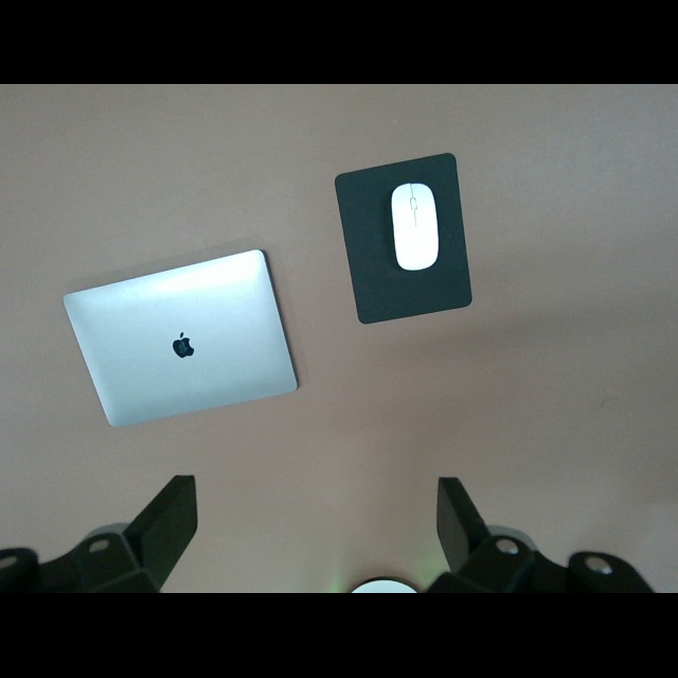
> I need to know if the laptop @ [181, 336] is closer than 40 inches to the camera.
yes
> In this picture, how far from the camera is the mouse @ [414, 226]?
21.4 inches
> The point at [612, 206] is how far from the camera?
21.9 inches
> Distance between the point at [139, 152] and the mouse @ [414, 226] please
15.2 inches
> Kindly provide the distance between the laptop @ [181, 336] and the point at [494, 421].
19.2 inches
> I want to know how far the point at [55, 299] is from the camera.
23.8 inches
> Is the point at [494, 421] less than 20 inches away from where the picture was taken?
no
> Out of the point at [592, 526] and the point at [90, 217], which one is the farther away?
the point at [592, 526]
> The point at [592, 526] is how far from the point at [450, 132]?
25.7 inches
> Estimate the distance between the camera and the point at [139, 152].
21.8 inches
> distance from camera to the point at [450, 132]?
21.3 inches
